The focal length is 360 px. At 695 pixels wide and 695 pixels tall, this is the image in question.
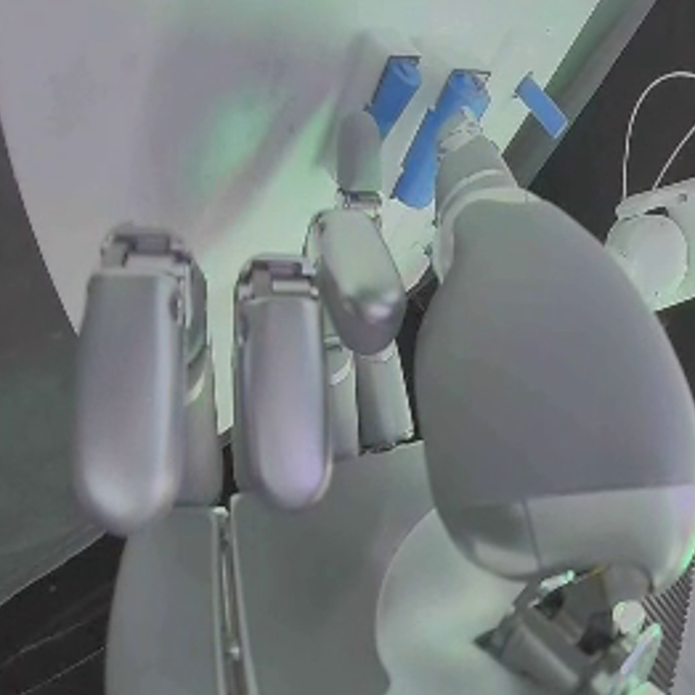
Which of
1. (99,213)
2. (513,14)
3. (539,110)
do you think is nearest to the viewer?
(99,213)

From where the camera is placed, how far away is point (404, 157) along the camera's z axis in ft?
0.519

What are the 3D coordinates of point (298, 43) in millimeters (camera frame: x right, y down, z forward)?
(-18, -72, 92)

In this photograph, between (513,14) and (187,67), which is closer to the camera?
(187,67)

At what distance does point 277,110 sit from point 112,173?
0.055 m

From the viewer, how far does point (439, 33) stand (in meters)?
0.125

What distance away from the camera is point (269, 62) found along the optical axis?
0.301ft

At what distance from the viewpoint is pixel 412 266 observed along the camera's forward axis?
0.397 m

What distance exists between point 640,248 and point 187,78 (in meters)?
0.404

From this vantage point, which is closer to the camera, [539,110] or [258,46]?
[258,46]

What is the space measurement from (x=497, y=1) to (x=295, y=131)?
0.380 feet

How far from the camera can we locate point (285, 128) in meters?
0.117

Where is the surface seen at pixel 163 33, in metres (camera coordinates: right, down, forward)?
(-0.047, -0.055, 0.066)

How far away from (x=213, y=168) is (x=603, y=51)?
0.532 meters

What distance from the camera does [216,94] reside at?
8.9 centimetres

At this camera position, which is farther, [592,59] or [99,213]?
[592,59]

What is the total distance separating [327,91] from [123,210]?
77 millimetres

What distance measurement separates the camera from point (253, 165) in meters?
0.122

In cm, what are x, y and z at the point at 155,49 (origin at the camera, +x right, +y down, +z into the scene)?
(-4.9, -5.3, 6.8)

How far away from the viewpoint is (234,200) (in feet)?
0.425

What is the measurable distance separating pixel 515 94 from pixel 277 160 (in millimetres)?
195

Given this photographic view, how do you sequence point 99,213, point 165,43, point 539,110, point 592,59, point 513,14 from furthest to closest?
point 592,59 > point 539,110 > point 513,14 > point 99,213 > point 165,43

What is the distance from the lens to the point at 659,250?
0.273 metres
